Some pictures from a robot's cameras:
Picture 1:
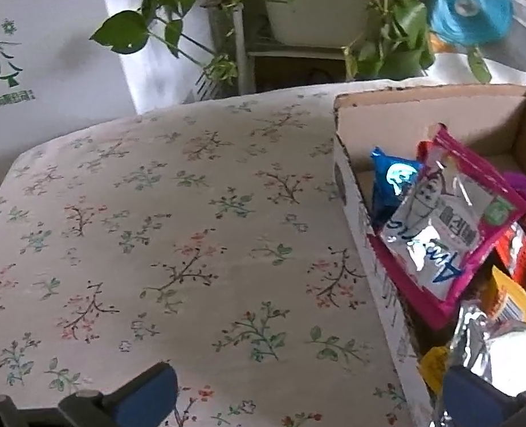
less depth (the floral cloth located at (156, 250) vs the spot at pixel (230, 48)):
floral cloth located at (156, 250)
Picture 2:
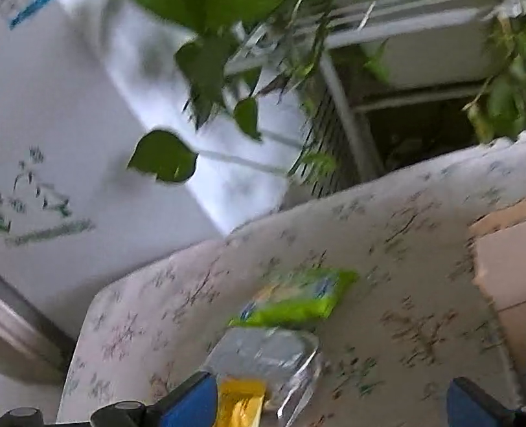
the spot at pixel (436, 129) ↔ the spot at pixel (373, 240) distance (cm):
50.7
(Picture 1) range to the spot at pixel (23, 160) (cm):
48.9
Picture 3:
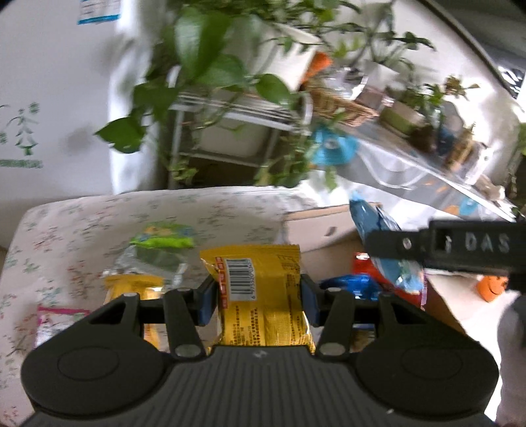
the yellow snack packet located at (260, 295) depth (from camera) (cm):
12.2
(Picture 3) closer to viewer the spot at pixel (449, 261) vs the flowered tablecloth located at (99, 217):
spot at pixel (449, 261)
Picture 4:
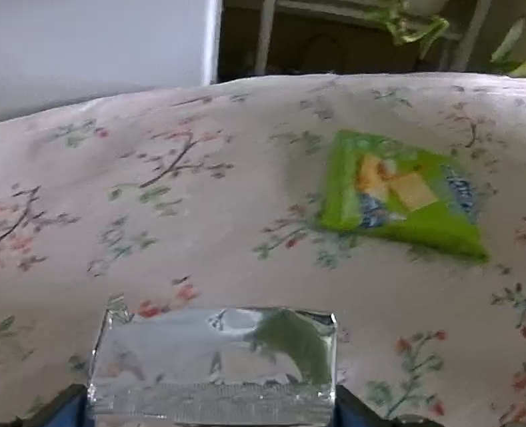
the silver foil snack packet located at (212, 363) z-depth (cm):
12.9
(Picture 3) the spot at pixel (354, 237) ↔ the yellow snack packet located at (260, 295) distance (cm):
31.7
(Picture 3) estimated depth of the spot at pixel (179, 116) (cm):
51.7
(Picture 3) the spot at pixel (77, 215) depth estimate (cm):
30.5
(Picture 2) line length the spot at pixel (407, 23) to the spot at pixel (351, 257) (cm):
18.7
